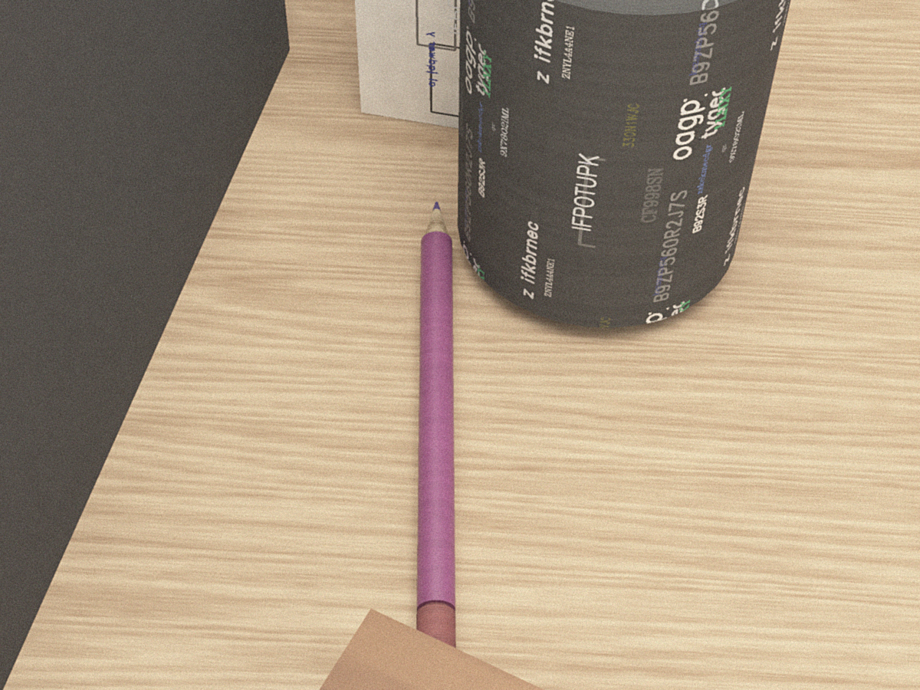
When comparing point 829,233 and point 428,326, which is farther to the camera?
point 829,233

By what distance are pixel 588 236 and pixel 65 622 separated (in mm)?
135

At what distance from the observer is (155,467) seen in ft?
1.03

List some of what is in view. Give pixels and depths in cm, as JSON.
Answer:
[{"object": "pen", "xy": [436, 438], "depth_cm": 31.0}]

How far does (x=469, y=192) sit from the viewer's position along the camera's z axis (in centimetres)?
33.0

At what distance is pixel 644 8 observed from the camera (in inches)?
10.48

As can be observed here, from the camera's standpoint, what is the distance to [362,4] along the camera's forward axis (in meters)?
0.36

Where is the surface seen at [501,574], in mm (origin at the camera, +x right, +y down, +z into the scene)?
(9, 48, 297)

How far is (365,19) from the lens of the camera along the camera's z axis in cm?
36.6

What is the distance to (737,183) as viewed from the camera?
31.6cm

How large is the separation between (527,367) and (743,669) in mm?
87

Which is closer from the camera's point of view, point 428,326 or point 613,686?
point 613,686

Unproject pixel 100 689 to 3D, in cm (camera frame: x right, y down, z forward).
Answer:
(-7.0, 6.7, 28.0)

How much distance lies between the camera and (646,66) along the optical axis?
0.28 m

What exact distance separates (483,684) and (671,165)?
119 millimetres

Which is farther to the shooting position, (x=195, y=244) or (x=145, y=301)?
(x=195, y=244)

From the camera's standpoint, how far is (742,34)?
0.28 metres

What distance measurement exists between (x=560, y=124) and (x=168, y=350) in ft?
0.36
